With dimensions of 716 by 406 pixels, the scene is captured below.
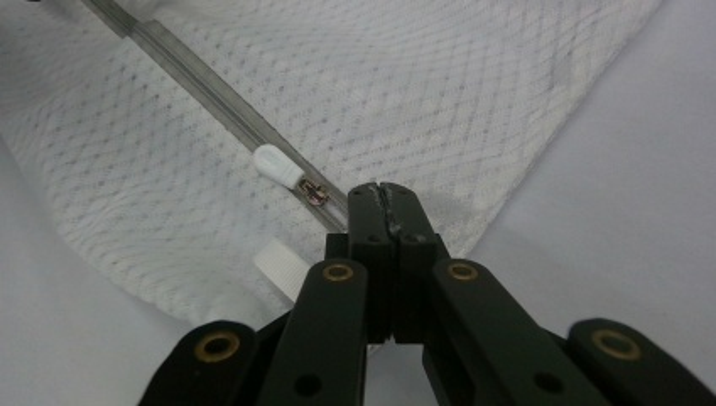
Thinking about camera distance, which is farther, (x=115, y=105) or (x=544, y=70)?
(x=115, y=105)

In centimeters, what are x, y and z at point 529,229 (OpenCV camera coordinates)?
(5.3, 0.8, 11.4)

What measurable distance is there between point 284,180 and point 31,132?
13.0cm

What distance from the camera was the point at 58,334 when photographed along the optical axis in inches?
5.30

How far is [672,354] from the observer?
93mm

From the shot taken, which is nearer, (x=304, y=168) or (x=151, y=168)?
(x=304, y=168)

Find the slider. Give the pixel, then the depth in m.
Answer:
[279, 166], 0.115 m

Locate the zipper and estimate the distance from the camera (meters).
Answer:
(193,71), 0.156 meters

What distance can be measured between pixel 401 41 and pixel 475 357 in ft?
0.45

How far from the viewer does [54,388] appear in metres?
0.13

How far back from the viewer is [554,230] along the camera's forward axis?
0.11 m

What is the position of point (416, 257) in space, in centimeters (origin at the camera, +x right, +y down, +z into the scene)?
(1.2, 1.1, 7.5)

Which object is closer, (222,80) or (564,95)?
(564,95)

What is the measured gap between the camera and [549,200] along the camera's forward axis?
0.381 ft

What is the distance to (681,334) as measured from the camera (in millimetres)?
94

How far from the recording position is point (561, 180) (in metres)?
0.12

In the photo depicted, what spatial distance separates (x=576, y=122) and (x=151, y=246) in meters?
0.15

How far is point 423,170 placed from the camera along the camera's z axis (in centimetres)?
12.1
